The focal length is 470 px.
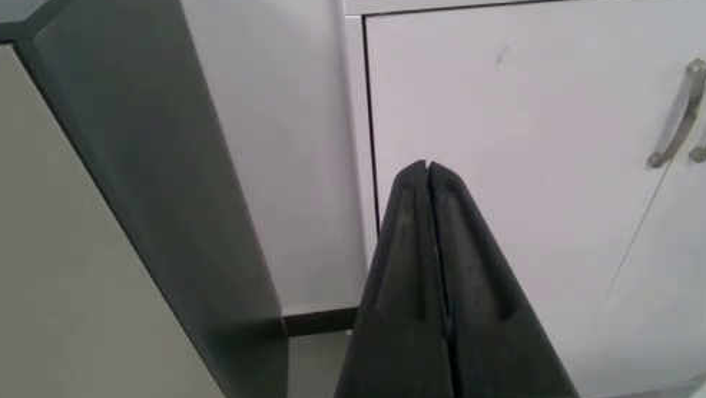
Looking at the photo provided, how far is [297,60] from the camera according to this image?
1.467 feet

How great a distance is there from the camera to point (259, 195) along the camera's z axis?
1.846ft

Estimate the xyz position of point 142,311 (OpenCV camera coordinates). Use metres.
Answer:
(-0.152, 0.082, 0.350)

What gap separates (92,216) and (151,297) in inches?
3.20

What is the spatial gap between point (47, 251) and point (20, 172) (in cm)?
6.4

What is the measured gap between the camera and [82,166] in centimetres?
26.0

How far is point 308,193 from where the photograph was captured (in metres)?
0.566

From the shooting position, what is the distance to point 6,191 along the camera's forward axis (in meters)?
0.267

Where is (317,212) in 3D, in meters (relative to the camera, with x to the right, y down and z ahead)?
(-0.043, 0.017, 0.587)

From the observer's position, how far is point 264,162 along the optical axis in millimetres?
530

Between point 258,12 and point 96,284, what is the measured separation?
9.99 inches

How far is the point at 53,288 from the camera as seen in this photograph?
0.328 meters

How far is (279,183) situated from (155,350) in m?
0.228

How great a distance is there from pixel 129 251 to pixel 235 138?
222 mm

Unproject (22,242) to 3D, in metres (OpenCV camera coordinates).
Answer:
(-0.199, 0.026, 0.296)

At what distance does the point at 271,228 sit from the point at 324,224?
6.7 centimetres

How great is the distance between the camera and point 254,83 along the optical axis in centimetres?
46.2

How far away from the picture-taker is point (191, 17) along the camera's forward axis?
1.370 ft
